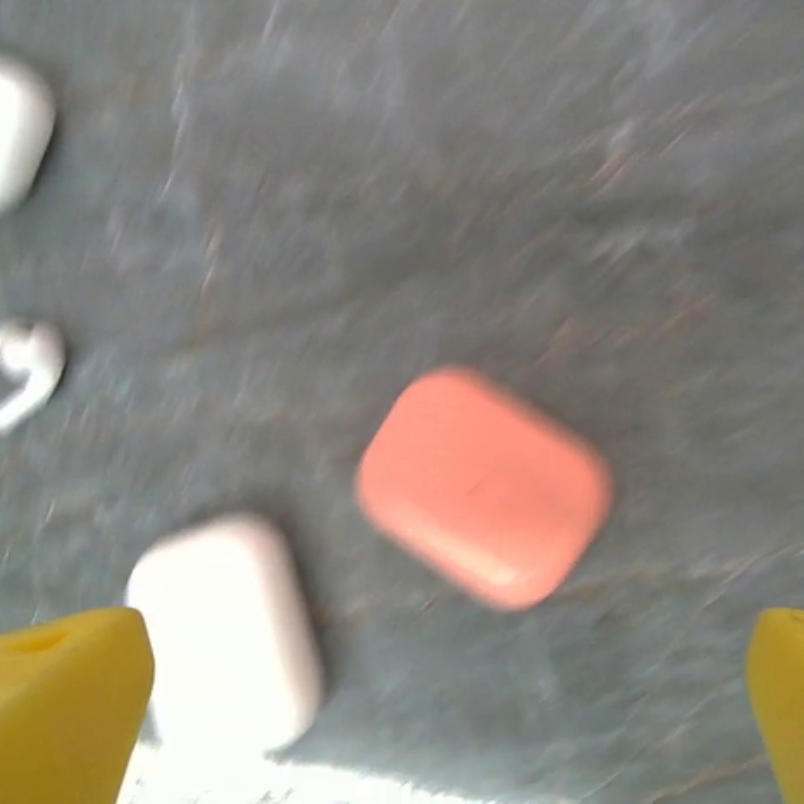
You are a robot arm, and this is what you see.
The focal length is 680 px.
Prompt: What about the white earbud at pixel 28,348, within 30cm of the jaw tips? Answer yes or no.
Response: Yes.

